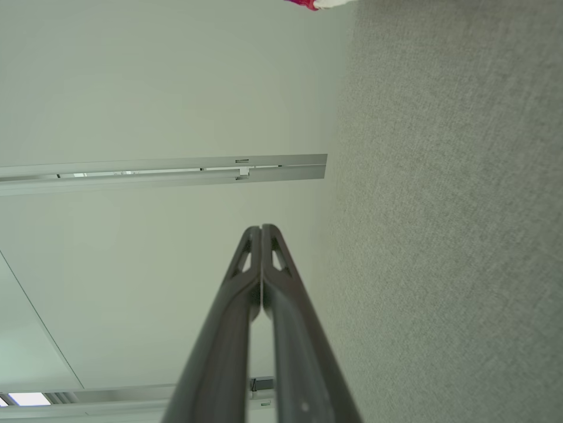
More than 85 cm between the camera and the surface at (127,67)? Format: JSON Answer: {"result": false}
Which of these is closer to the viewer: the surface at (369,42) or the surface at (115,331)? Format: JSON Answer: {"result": "surface at (369,42)"}
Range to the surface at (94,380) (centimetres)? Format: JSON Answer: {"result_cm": 105.9}
